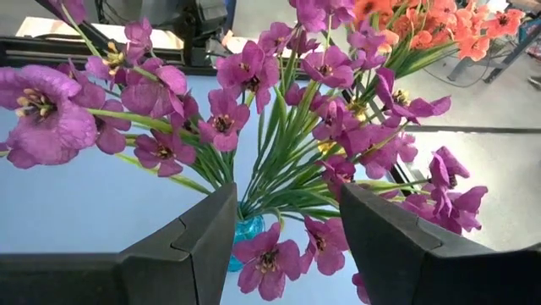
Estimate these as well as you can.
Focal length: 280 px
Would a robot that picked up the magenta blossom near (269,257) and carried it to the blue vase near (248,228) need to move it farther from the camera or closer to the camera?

farther

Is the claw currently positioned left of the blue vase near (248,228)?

no

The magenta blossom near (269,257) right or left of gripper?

left

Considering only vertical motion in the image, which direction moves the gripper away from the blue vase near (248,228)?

up

